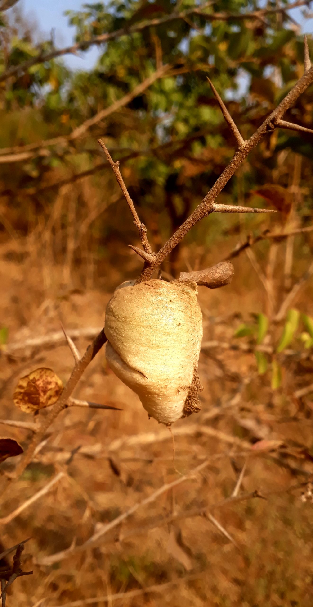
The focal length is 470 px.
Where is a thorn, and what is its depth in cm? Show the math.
Pixel: (228, 117)
Opposite edges: (207, 76), (243, 147)
Span in the image = √((243 − 207)² + (147 − 76)²) = 80 px
Physical span ≈ 1.8 cm
Distance from the camera = focal length × physical span / span in the image = 470 × 1.8 / 80 = 10.6 cm
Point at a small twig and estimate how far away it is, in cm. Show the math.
Pixel: (62, 399)
Opposite edges: (14, 477), (104, 331)
Span in the image = √((104 − 14)² + (477 − 331)²) = 172 px
Physical span ≈ 4.9 cm
Distance from the camera = focal length × physical span / span in the image = 470 × 4.9 / 172 = 13.4 cm
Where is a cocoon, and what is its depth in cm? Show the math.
Pixel: (156, 345)
Opposite edges: (144, 283), (172, 422)
Span in the image = √((172 − 144)² + (422 − 283)²) = 142 px
Physical span ≈ 3.6 cm
Distance from the camera = focal length × physical span / span in the image = 470 × 3.6 / 142 = 11.9 cm
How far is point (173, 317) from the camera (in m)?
0.115
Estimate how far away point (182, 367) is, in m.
0.120
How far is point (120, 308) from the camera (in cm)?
11.5
